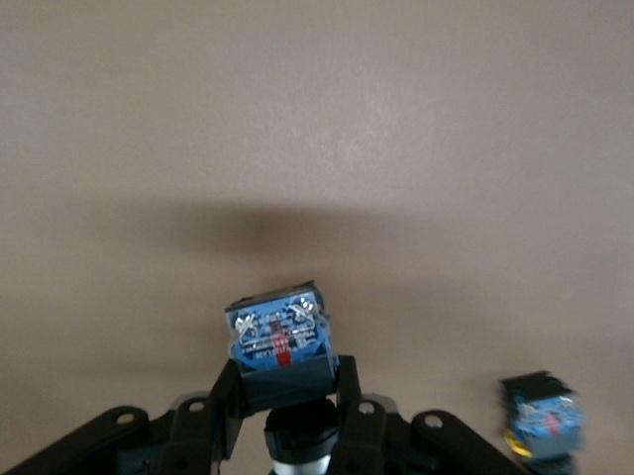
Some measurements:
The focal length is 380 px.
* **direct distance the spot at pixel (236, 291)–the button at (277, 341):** 11 cm
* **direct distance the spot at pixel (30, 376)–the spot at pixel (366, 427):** 25 cm
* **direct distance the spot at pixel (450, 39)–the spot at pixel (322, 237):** 14 cm
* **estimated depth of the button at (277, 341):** 14 cm
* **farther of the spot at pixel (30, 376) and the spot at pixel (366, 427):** the spot at pixel (30, 376)
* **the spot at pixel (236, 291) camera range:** 24 cm
